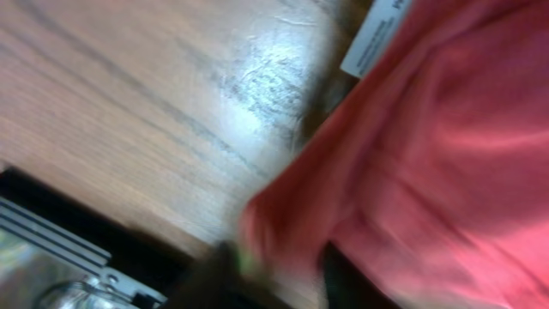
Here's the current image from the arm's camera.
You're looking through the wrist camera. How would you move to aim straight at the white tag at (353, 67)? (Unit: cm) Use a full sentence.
Pointing the fingers straight at the white tag calls for a shift of 3.0 cm right and 5.6 cm up.
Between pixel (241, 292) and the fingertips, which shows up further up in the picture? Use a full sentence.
In the picture, the fingertips appear further up.
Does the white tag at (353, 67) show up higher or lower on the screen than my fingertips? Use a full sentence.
The white tag at (353, 67) is higher in the picture.
